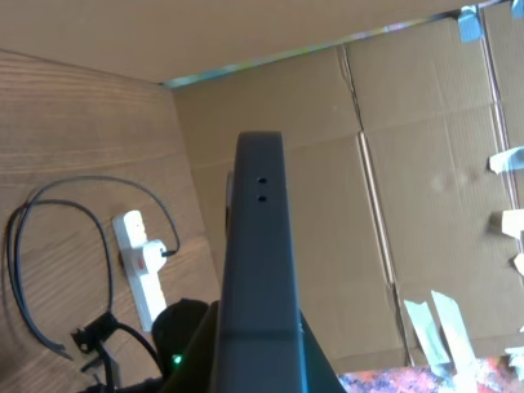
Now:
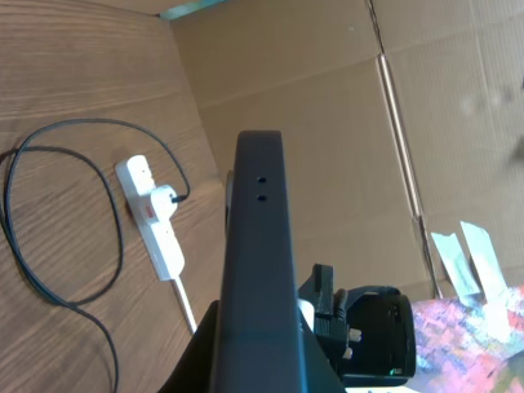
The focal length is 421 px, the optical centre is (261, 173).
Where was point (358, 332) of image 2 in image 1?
hidden
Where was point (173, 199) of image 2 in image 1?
[163, 253]
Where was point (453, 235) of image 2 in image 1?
[424, 304]
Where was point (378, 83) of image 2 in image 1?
[358, 157]
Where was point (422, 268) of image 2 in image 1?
[395, 335]
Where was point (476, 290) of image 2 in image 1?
[446, 359]
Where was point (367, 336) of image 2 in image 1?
hidden
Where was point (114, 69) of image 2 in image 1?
[119, 131]
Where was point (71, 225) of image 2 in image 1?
[69, 272]
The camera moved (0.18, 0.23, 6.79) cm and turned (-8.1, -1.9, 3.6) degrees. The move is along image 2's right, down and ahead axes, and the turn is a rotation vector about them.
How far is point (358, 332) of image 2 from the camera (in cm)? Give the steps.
In image 1: hidden, so can't triangulate
Estimated depth: about 27.9 cm
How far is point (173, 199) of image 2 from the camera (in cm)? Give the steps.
In image 1: (163, 253)
Lens distortion: small
Corrected for the turn = (163, 253) rotated by (8.1, 1.9, -3.6) degrees = (182, 198)
Disparity in x = 182 - 173 = 9 px, too small to triangulate
Estimated depth: about 66.4 cm
